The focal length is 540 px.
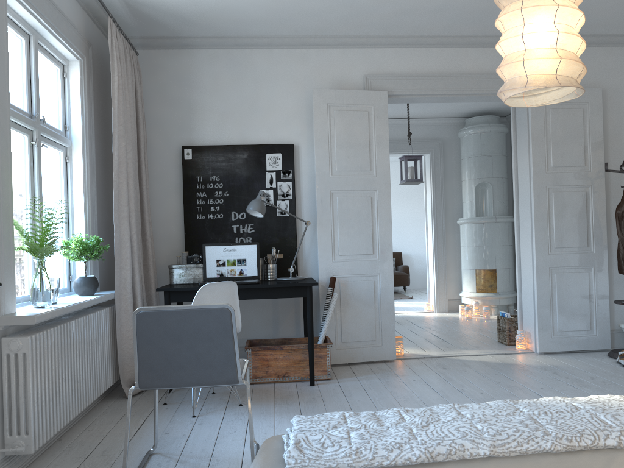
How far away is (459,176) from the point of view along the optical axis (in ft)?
25.9

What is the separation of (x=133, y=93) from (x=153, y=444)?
271 cm

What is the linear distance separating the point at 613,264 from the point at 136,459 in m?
4.33

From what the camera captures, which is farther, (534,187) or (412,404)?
(534,187)

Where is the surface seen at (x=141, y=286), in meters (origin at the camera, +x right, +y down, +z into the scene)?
(-1.28, 0.32, 4.07)

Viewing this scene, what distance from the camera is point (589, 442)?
3.81 feet

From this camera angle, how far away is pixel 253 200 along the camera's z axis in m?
4.19

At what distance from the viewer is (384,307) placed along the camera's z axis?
466cm

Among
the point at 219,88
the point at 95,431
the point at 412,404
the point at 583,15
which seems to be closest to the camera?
the point at 583,15

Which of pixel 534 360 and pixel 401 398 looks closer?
pixel 401 398

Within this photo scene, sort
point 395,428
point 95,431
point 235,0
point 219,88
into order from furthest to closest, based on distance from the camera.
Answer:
point 219,88 > point 235,0 > point 95,431 > point 395,428

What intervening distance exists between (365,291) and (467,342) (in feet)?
4.98

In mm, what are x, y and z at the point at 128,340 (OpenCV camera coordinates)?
(-1300, 682, 3822)

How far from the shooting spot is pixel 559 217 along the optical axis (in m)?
4.78

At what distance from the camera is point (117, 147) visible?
3720mm

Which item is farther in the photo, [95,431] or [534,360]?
[534,360]

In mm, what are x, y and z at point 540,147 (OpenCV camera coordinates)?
(2016, -849, 4773)

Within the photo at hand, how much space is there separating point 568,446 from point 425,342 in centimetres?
444

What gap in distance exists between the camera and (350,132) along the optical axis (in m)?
4.61

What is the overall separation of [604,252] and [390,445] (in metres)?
4.40

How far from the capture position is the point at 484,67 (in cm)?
483

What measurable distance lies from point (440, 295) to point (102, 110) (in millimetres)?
5340

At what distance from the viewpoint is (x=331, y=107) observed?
15.0 feet
